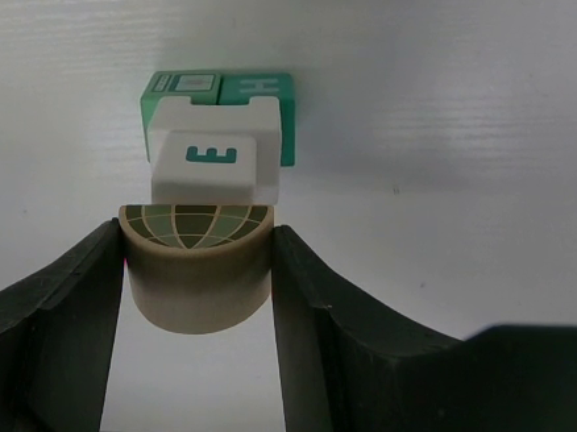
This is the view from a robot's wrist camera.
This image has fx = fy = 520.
Query: Switching sharp focus from the pale tan rounded block near x=189, y=291 to the teal-green block near x=272, y=84, should the focus distance move farther or nearer?
A: farther
B: nearer
Result: A
Query: Imagine arms parked at each side of the frame. Which arm, right or left, would need to stretch more to reach the pale tan rounded block near x=189, y=291?
A: right
B: left
Result: A
Query: Does `assert z(the pale tan rounded block near x=189, y=291) >= z(the teal-green block near x=272, y=84)` pass, with z the distance along the camera's optical axis?
A: yes
B: no
Result: B
Query: A graduated filter darkens the photo progressively toward its bottom edge. Which of the white block near x=198, y=167 or the teal-green block near x=272, y=84 gets darkened more?
A: the teal-green block
B: the white block
Result: B
